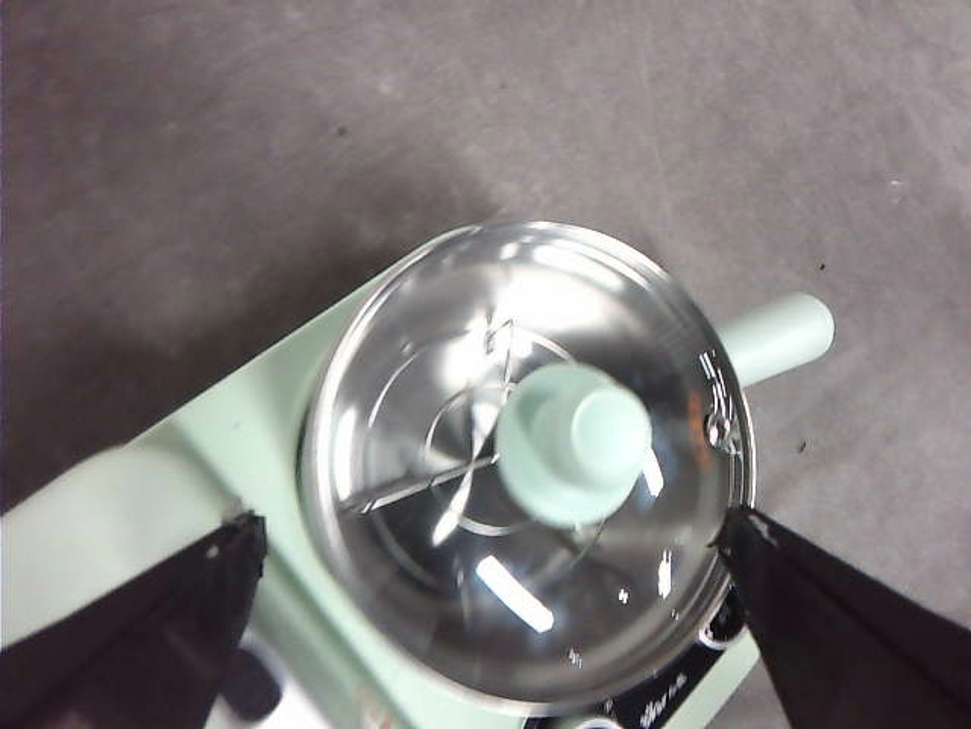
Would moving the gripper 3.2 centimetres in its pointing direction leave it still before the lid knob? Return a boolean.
True

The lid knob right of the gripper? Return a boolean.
True

